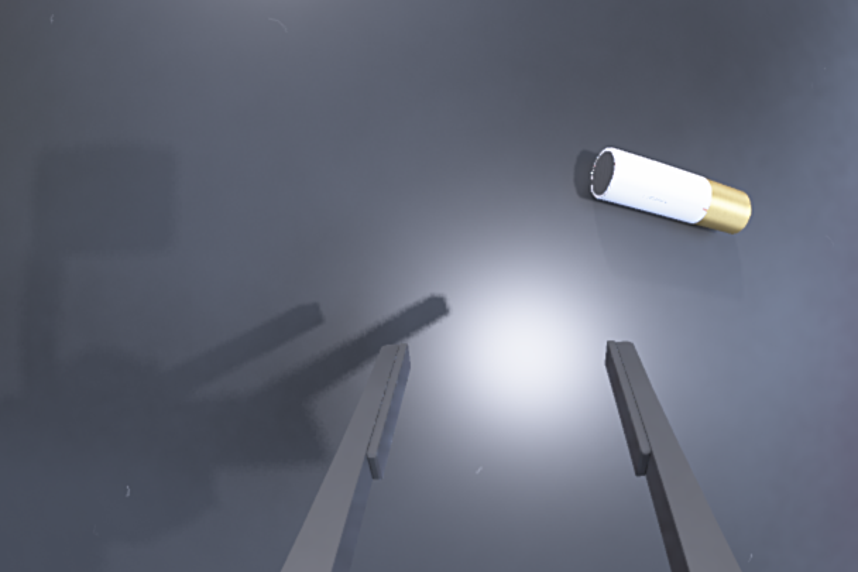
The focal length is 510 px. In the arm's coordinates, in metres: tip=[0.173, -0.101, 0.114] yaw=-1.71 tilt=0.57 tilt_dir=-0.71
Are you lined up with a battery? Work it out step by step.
Battery: at (668, 192)
Spot straight below the gripper: (449, 332)
Gap right in the image ≈ 0.074 m
Gap up in the image ≈ 0.047 m
Image right, in the arm's axes = (cos(yaw), sin(yaw)) = (cos(-1.71), sin(-1.71)) = (-0.139, -0.990)
Image up, in the arm's axes = (-sin(yaw), cos(yaw)) = (0.990, -0.139)
Move = gap right × image right + gap up × image up = 0.074 × (-0.139, -0.990) + 0.047 × (0.990, -0.139) = (0.036, -0.080) m
Goal = tip + move = (0.173, -0.101) + (0.036, -0.080) = (0.209, -0.181) m
Distance to move = √(0.036² + (-0.080)²) = 0.088 m
Lined up (within 0.02 m)? 0.088 ≥ 0.02, so no
